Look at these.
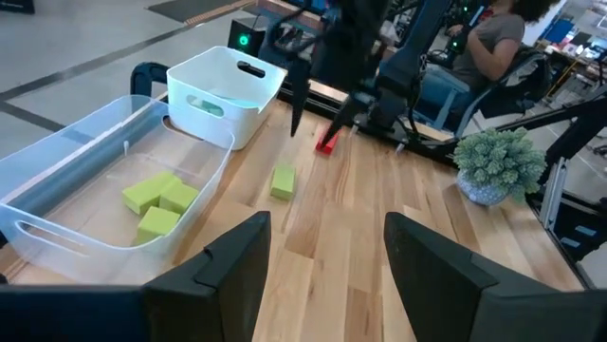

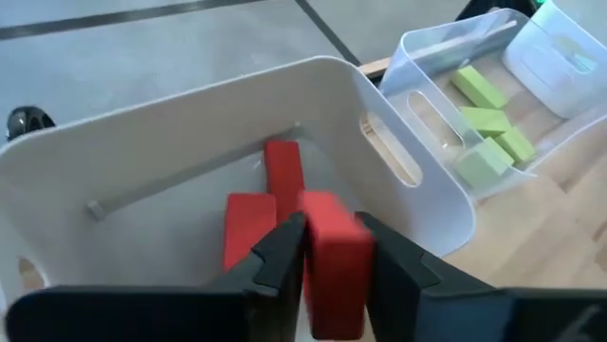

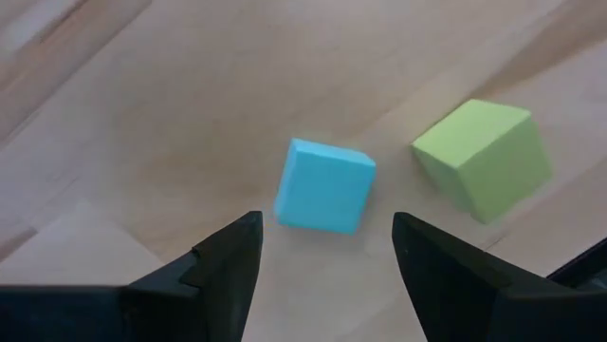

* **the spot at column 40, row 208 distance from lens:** 10.7 cm.
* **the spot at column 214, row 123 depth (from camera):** 10.8 cm.
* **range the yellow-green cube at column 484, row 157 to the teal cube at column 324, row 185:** 5.1 cm.
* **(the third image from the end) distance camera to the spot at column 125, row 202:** 32.8 cm.
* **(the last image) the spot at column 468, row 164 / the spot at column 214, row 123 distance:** 8.5 cm.
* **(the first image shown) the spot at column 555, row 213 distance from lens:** 61.4 cm.
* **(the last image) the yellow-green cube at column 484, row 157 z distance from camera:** 9.4 cm.
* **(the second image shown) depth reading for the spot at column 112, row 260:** 17.5 cm.
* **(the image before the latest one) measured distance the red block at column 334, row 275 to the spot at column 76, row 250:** 15.7 cm.
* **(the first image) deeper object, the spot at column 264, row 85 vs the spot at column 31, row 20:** The spot at column 31, row 20.
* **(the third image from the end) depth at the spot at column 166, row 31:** 294.4 cm.
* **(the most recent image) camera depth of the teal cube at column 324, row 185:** 10.9 cm.
